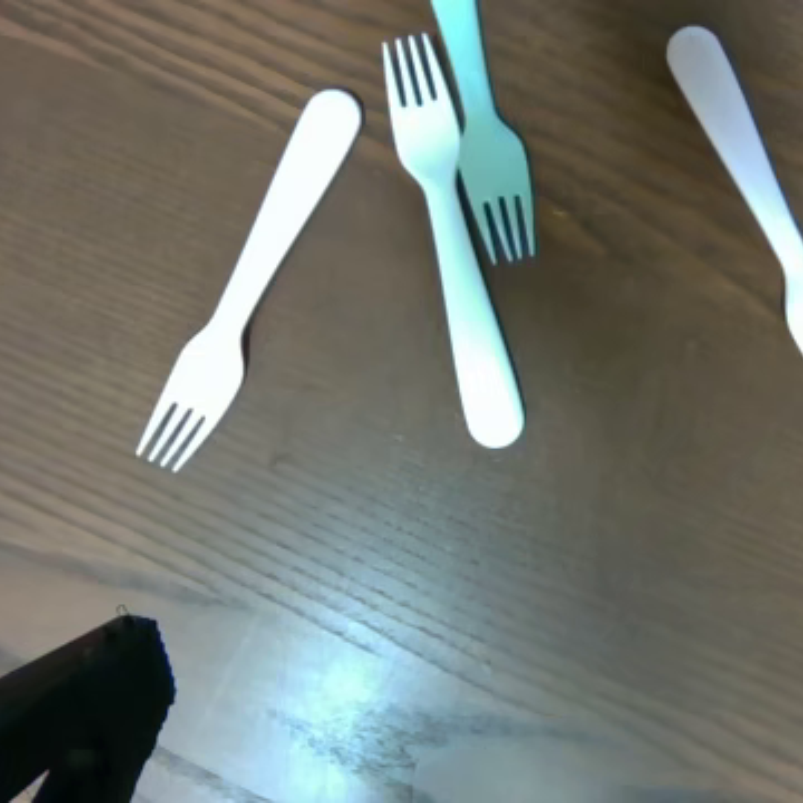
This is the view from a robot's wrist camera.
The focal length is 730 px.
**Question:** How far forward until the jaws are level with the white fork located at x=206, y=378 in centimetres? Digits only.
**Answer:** 18.8

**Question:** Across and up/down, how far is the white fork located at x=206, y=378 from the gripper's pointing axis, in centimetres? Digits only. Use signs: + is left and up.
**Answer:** (11.4, -4.4)

